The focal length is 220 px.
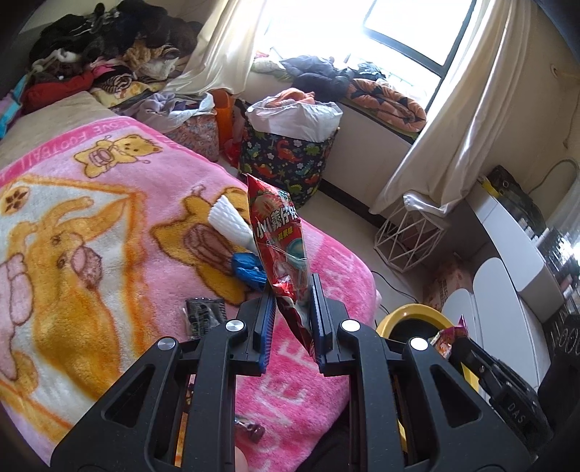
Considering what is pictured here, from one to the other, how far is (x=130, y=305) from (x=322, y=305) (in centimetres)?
22.0

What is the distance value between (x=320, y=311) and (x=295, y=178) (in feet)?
3.765

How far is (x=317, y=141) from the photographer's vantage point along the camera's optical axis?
1062mm

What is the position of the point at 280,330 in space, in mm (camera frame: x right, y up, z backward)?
(-11, -121, -254)

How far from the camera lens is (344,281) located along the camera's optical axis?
35.0 centimetres

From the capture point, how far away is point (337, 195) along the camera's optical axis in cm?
157.4

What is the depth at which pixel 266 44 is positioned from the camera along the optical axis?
1.392 metres

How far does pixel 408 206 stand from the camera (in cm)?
109.0

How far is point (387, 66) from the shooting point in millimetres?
1492

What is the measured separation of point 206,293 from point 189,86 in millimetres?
1516

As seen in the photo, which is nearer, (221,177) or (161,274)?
(161,274)

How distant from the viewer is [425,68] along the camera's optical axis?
4.309 ft

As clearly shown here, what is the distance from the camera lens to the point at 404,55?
1.350 meters

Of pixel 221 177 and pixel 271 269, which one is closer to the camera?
pixel 271 269

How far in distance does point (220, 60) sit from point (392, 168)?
1.416m

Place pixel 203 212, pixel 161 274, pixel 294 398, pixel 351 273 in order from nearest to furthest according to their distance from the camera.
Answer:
pixel 294 398 < pixel 161 274 < pixel 203 212 < pixel 351 273

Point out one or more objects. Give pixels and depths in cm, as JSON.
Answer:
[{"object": "pink blanket", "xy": [109, 225], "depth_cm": 25.1}, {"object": "red snack bag", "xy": [277, 232], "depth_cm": 11.5}]

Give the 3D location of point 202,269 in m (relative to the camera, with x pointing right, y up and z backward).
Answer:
(-0.114, -0.050, -0.274)
